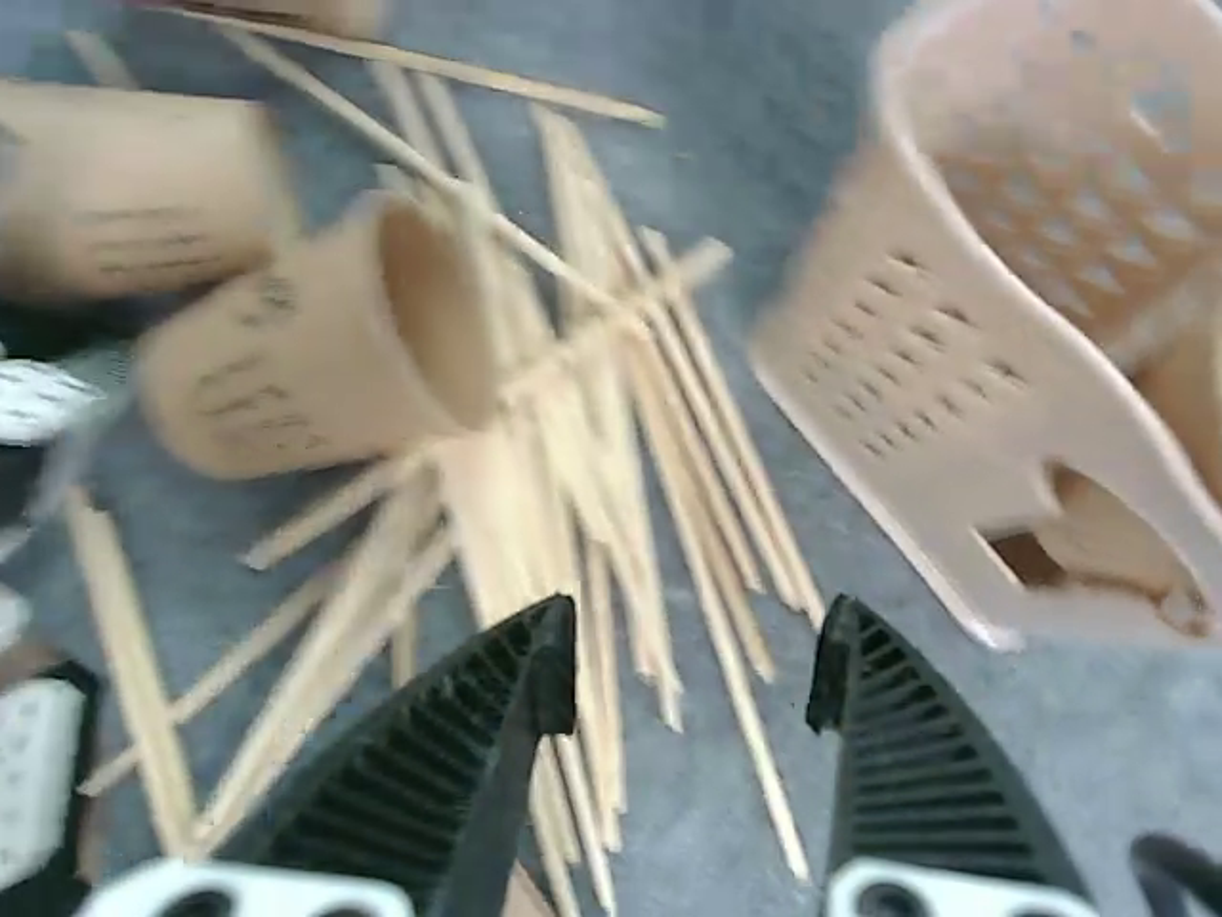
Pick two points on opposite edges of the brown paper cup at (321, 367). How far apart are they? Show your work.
Physical span ≈ 6.1 cm
Edges: (288, 251), (348, 458)
Apparent span = √((348 - 288)² + (458 - 251)²) = 216 px
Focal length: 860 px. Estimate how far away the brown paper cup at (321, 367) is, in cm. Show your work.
Depth = focal length · physical span / apparent span = 860 · 6.1 / 216 = 24.3 cm
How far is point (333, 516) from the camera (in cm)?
29.3
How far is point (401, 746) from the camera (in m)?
0.094
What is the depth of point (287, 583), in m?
0.288
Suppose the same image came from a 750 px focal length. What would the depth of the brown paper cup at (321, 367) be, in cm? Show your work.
Depth = focal length · physical span / apparent span = 750 · 6.1 / 216 = 21.2 cm
